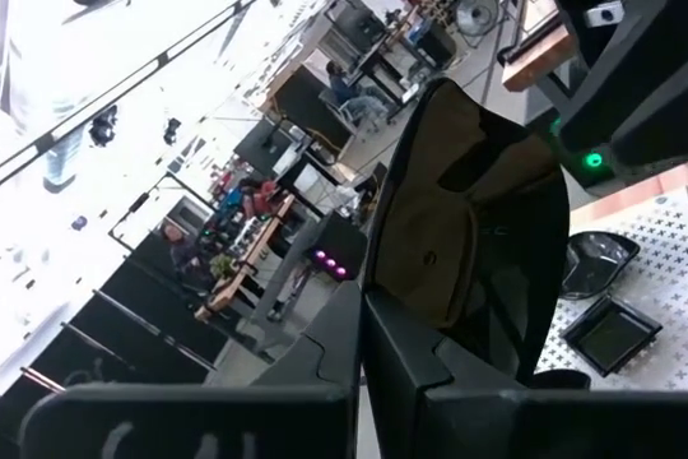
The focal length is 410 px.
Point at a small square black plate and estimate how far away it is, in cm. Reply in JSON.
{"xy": [613, 330], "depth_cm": 36.4}
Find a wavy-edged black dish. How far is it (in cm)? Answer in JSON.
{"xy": [602, 250], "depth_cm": 41.5}
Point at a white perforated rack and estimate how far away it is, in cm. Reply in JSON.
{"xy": [670, 286], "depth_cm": 36.2}
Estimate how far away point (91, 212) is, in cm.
435.5
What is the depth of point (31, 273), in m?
4.214
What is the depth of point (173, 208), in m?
4.149
